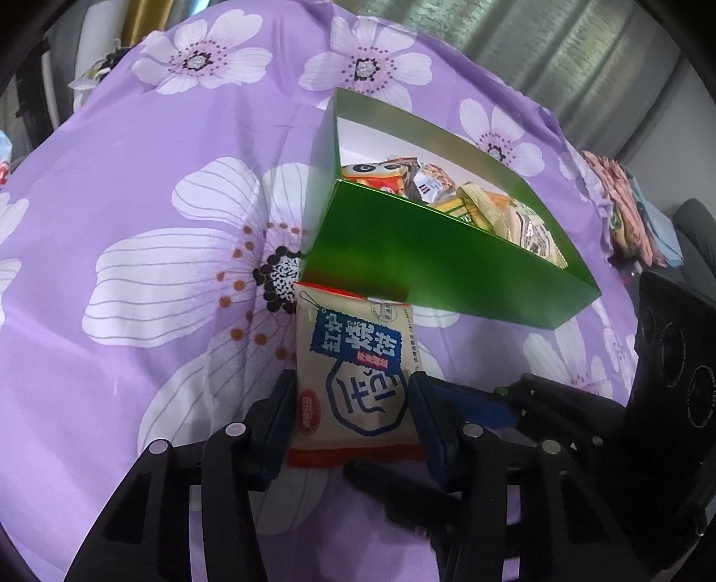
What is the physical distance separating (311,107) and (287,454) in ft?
1.405

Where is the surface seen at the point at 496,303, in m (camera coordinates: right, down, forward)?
(0.101, -0.002, 0.179)

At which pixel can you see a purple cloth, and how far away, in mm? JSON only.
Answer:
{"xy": [134, 179], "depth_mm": 135}

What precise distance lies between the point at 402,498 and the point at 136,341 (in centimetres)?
12.3

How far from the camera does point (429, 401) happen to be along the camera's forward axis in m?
0.092

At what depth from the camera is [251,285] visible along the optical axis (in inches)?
5.18

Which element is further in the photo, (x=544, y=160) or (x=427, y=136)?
(x=544, y=160)

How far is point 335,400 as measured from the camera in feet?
0.355

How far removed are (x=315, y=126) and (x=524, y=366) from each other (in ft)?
1.090

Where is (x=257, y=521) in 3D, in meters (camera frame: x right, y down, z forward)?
(-0.037, 0.081, 0.076)

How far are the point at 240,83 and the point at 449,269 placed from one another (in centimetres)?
41.9

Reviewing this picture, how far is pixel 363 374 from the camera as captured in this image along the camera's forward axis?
0.391 feet

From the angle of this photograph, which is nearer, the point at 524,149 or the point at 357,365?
the point at 357,365

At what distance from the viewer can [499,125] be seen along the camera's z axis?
0.404 m

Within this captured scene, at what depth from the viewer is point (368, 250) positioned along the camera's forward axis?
129 millimetres

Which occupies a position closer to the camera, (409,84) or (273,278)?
(273,278)

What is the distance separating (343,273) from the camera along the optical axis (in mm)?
143

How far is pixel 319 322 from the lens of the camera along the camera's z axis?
0.124 m

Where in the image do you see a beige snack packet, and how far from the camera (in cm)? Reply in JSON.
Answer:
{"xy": [354, 381], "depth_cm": 11.6}
